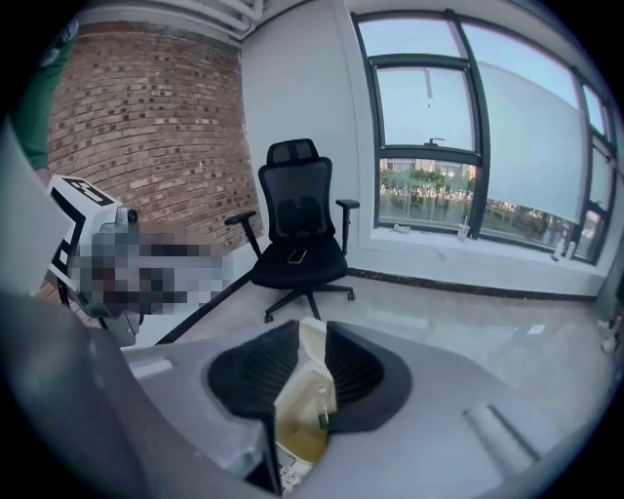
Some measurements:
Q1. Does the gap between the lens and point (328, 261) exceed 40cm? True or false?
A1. True.

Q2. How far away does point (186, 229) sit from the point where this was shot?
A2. About 86.5cm.

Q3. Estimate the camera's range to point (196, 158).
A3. About 81.4cm.

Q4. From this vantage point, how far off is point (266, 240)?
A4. About 159.3cm.

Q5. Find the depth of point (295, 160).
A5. About 90.4cm.

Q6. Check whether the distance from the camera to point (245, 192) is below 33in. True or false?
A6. False.

